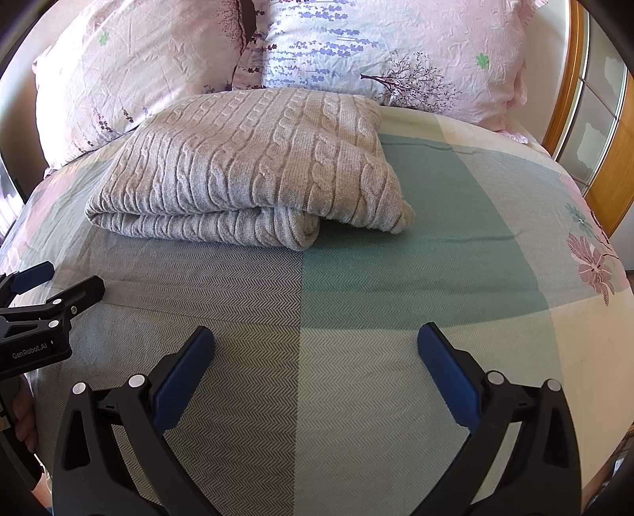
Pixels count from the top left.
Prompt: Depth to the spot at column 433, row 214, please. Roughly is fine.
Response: 16 cm

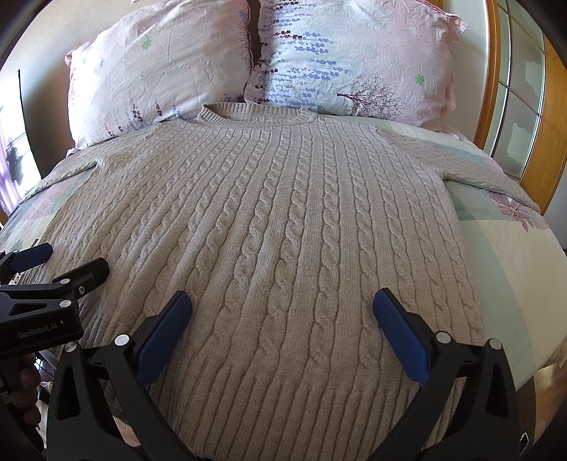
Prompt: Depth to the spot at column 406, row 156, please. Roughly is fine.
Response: 25 cm

